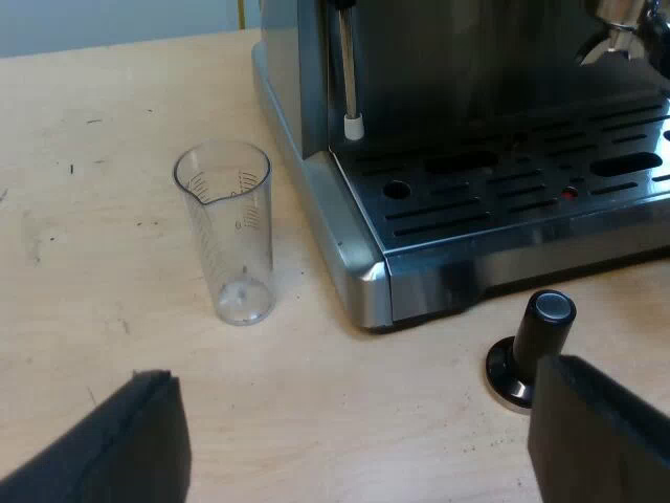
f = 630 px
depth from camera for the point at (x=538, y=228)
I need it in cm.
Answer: 40.1
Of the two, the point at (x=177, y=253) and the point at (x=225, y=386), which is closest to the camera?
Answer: point at (x=225, y=386)
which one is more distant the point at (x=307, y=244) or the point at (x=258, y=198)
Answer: point at (x=307, y=244)
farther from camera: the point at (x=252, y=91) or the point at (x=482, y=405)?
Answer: point at (x=252, y=91)
